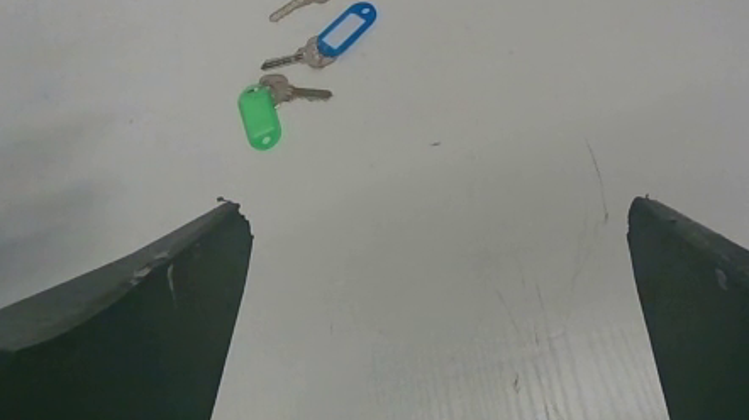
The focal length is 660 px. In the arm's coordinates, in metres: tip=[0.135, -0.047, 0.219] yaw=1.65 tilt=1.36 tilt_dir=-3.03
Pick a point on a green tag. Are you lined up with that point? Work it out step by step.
Green tag: pixel (255, 102)
Spot straight below the gripper: (510, 359)
Offset right in the picture: about -0.157 m
Offset up in the picture: about 0.163 m
Picture right, in the arm's axes = (cos(yaw), sin(yaw)) = (cos(1.65), sin(1.65)) = (-0.079, 0.997)
Picture up, in the arm's axes = (-sin(yaw), cos(yaw)) = (-0.997, -0.079)
Move = offset right * picture right + offset up * picture up = -0.157 * (-0.079, 0.997) + 0.163 * (-0.997, -0.079) = (-0.150, -0.169) m
Target = tip + move = (0.135, -0.047) + (-0.150, -0.169) = (-0.015, -0.216) m
Length of the move = sqrt((-0.150)^2 + (-0.169)^2) = 0.226 m
Lined up (within 0.02 m)? 0.226 >= 0.02, so no
